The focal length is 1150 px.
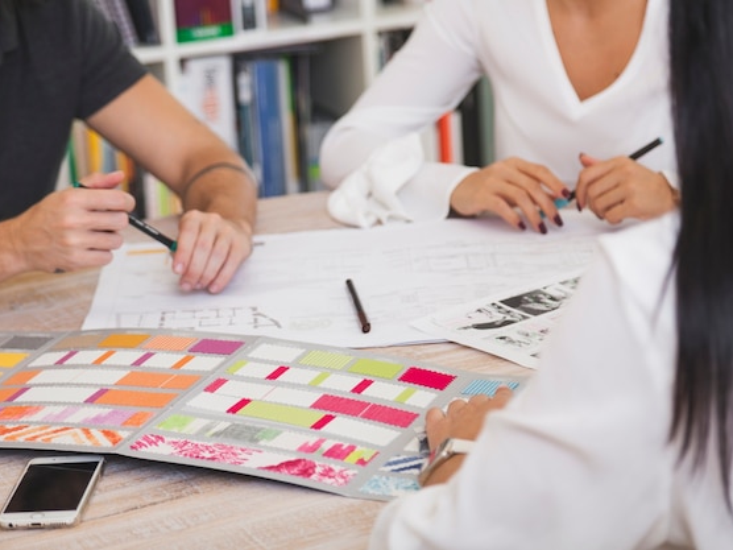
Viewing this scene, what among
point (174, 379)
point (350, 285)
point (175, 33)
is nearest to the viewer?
point (174, 379)

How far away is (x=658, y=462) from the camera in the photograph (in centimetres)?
66

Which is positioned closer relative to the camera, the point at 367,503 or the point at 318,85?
the point at 367,503

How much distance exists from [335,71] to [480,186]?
1.39 m

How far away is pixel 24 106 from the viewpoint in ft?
5.71

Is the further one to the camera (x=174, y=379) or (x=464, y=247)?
(x=464, y=247)

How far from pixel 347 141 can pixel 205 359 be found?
703mm

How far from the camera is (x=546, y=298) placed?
1.23m

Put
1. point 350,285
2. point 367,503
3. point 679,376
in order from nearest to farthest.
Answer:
point 679,376 < point 367,503 < point 350,285

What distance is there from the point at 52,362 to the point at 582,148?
2.78 ft

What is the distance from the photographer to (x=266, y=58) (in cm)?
266

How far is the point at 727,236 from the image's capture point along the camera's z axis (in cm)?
64

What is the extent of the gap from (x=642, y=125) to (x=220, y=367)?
783mm

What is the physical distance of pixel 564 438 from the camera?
66 cm

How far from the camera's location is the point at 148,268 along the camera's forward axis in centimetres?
142

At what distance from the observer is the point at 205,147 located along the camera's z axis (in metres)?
1.78

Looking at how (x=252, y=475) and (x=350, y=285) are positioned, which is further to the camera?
(x=350, y=285)

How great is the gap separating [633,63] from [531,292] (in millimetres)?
476

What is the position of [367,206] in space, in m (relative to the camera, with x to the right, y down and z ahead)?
(0.00, -0.09, 1.53)

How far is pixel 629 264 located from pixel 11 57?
4.23 feet

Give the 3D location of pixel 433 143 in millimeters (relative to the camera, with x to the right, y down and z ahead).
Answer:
(158, -313, 2728)

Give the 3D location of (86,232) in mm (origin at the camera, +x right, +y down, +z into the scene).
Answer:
(-319, -48, 1316)

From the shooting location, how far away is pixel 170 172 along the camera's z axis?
1.79m
